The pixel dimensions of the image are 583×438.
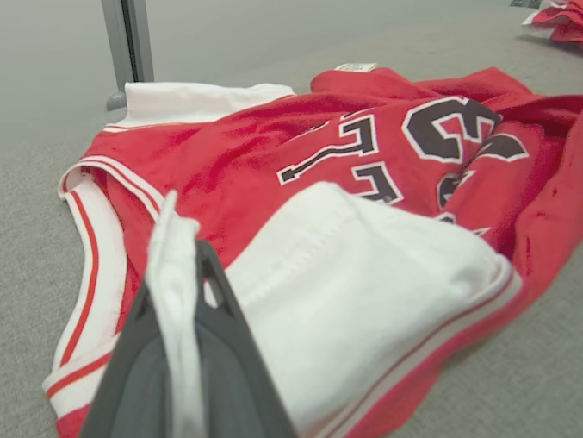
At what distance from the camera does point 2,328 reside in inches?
6.74

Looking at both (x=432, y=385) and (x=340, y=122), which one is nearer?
(x=432, y=385)

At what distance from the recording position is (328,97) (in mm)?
294

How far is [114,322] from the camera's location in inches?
6.83

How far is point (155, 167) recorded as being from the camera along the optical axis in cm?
25.5

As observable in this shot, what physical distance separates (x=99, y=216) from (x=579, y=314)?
0.240m

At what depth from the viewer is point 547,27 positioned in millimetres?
476

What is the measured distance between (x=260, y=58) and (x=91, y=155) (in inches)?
24.39

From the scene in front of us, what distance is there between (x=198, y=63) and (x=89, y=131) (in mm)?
452

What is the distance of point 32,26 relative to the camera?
1.726 feet

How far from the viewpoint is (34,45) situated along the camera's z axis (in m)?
0.540

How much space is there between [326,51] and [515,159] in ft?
0.902

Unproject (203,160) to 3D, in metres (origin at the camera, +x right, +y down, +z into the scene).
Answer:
(-0.053, -0.036, 0.255)

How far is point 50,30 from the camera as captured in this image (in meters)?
0.545

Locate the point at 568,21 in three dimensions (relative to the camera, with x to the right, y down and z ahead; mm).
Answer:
(260, -188, 460)

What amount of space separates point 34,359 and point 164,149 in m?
0.156

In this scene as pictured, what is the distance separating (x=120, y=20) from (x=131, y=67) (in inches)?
3.07

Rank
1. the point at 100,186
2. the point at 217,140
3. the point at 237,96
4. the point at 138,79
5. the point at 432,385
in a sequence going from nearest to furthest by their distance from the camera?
the point at 432,385 → the point at 100,186 → the point at 217,140 → the point at 237,96 → the point at 138,79

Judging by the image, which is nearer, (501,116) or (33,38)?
(501,116)

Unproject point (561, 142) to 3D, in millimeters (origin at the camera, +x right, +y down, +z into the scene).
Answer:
(160, -46, 294)

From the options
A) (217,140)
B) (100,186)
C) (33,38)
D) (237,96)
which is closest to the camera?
(100,186)

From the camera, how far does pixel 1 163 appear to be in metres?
0.290

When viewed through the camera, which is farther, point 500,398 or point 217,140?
point 217,140
